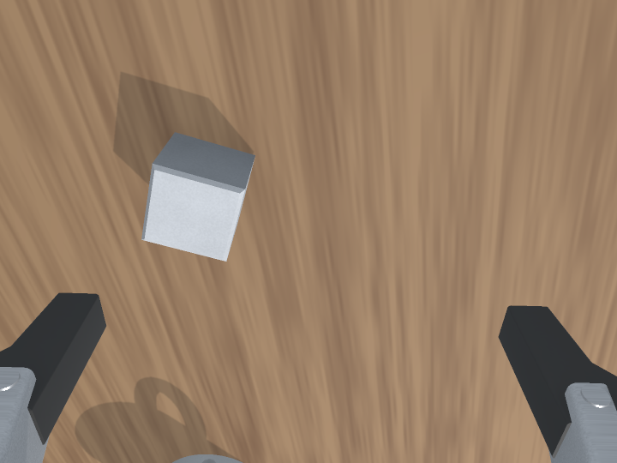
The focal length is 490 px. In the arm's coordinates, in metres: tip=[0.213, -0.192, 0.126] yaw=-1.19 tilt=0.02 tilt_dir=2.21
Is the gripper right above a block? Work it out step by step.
Block: pixel (196, 195)
Spot straight below the gripper: (312, 150)
Offset right in the picture ≈ -0.039 m
Offset up in the picture ≈ -0.005 m
Picture right, in the arm's axes = (cos(yaw), sin(yaw)) = (cos(-1.19), sin(-1.19)) = (0.372, -0.928)
Picture up, in the arm's axes = (-sin(yaw), cos(yaw)) = (0.928, 0.372)
Move = offset right × picture right + offset up × picture up = -0.039 × (0.372, -0.928) + (-0.005) × (0.928, 0.372) = (-0.019, 0.034) m
New position = tip + move = (0.213, -0.192) + (-0.019, 0.034) = (0.194, -0.158) m
Length of the move = √((-0.019)² + 0.034²) = 0.039 m
Lined up (within 0.02 m)? 0.039 ≥ 0.02, so no
